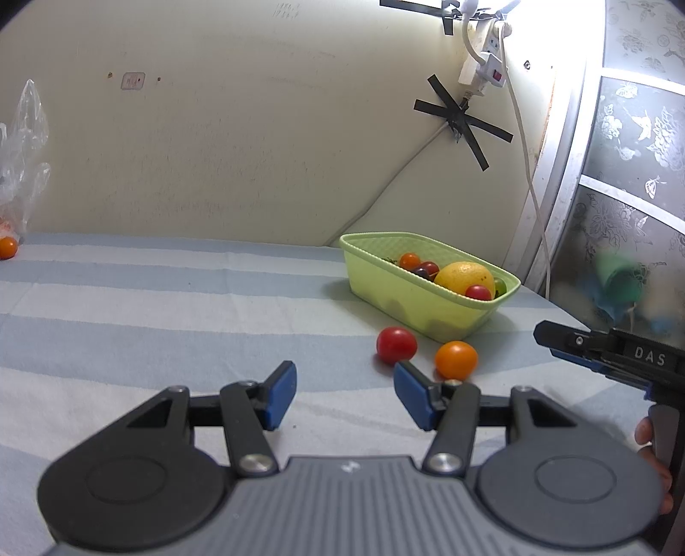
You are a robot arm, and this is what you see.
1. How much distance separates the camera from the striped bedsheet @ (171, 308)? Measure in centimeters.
23 centimeters
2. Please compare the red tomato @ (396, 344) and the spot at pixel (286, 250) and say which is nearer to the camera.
the red tomato @ (396, 344)
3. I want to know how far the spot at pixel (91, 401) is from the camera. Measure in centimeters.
13 centimeters
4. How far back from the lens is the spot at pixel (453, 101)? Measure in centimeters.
43 centimeters
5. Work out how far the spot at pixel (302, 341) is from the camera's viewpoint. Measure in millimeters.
235 millimeters
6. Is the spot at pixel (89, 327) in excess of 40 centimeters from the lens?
no
